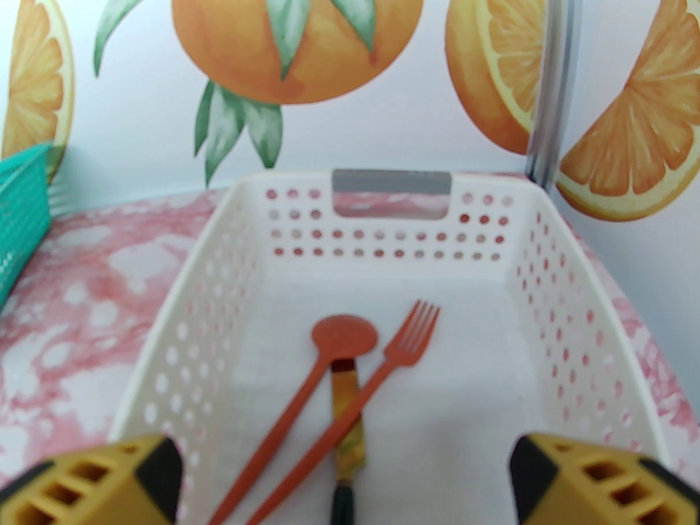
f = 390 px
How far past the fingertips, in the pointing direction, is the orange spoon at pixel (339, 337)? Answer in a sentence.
In the pointing direction, the distance still to close between the jaws and the orange spoon at pixel (339, 337) is 0.139 m.
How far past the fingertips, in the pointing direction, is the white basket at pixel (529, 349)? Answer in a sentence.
In the pointing direction, the distance still to close between the jaws and the white basket at pixel (529, 349) is 0.125 m.
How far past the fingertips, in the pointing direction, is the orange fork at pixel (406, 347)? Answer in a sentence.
In the pointing direction, the distance still to close between the jaws and the orange fork at pixel (406, 347) is 0.132 m.
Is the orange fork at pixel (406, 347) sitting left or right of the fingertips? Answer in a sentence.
Aligning the TCP with the orange fork at pixel (406, 347) requires a shift to the right.
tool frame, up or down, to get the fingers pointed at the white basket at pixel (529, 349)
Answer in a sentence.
To aim directly at the white basket at pixel (529, 349), the end effector must shift, in its own frame, down.
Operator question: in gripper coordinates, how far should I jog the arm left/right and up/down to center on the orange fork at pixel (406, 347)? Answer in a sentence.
To center the orange fork at pixel (406, 347) on the tool axis, the gripper moves 0.035 m to the right and 0.061 m down.
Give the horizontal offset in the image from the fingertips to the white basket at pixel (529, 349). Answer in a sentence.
In the left-right direction, the white basket at pixel (529, 349) is displaced from the claw by 0.118 m to the right.
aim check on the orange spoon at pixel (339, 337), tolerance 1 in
No.
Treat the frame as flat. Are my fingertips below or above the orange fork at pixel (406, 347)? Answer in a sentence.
In the frame, the fingertips are below the orange fork at pixel (406, 347).
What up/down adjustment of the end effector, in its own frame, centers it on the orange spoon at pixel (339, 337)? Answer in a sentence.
In the gripper's own frame, the vertical correction needed to align with the orange spoon at pixel (339, 337) is 0.058 m down.
